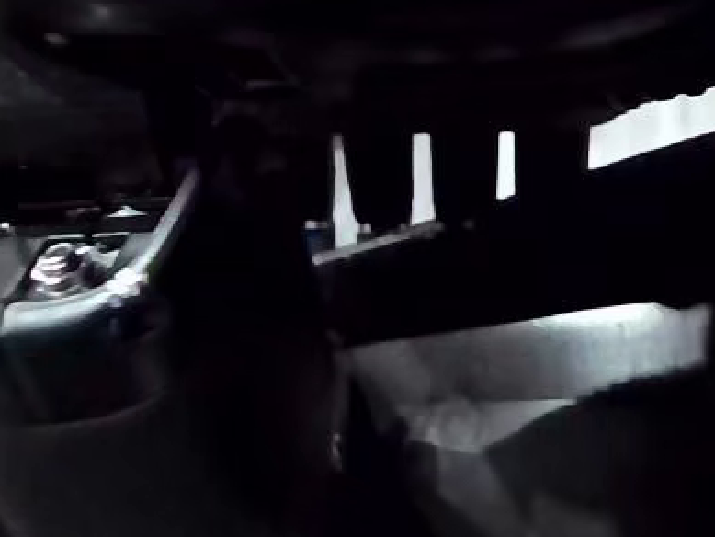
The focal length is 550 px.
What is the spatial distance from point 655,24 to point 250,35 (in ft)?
0.112

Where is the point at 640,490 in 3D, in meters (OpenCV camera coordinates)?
(0.048, 0.038, 0.097)

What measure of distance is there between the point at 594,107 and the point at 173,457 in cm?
5.1

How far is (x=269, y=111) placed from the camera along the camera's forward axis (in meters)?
0.053

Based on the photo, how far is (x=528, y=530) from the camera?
0.102m

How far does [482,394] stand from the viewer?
11.4 cm

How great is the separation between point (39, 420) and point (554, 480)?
0.089 m

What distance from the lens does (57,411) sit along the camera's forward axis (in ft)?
0.154

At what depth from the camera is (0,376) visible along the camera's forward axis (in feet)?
0.148

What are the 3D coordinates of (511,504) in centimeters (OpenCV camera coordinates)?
(2.8, 4.3, 10.5)

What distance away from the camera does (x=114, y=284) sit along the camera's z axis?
1.74 inches

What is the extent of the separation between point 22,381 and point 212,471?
19mm

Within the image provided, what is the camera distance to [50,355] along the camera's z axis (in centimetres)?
4.4

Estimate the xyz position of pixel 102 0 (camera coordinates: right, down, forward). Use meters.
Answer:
(-0.021, -0.022, 0.044)

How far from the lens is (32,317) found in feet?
0.142

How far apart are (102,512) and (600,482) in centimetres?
8.3

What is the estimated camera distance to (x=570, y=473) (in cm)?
10.5
